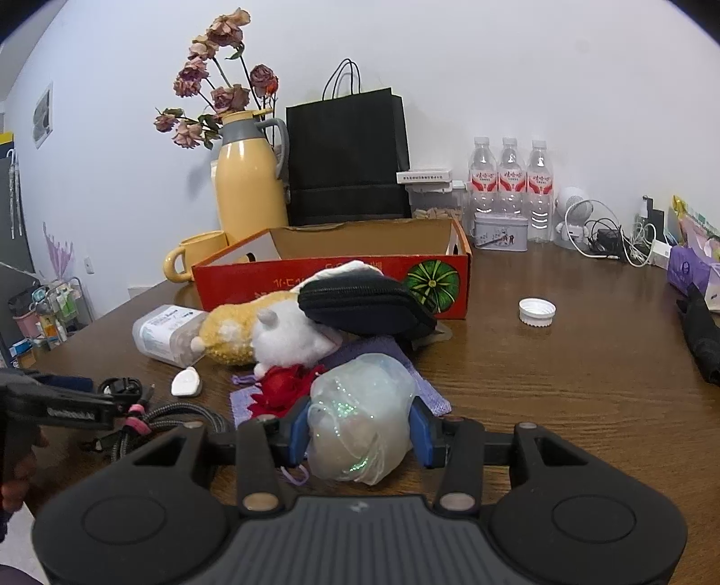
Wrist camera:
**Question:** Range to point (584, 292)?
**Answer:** 0.38 m or so.

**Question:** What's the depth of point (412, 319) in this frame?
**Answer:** That's 0.22 m.

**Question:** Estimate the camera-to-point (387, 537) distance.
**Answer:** 0.05 m, roughly.

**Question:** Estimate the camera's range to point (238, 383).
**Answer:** 0.26 m from the camera.

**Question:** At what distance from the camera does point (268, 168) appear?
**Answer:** It's 0.57 m away.

